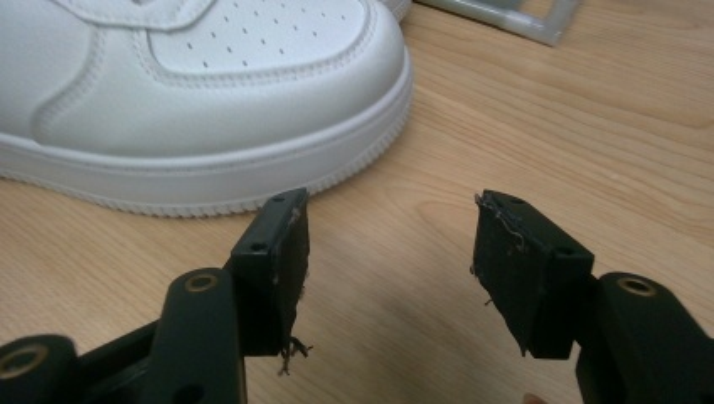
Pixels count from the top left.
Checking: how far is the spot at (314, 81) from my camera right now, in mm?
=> 131 mm
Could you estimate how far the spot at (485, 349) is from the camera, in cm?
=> 12.2 cm
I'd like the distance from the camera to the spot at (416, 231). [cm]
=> 14.8 cm
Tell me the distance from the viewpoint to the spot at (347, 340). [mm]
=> 123 mm
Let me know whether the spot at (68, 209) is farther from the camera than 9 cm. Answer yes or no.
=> Yes
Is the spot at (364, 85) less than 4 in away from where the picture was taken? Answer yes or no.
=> No
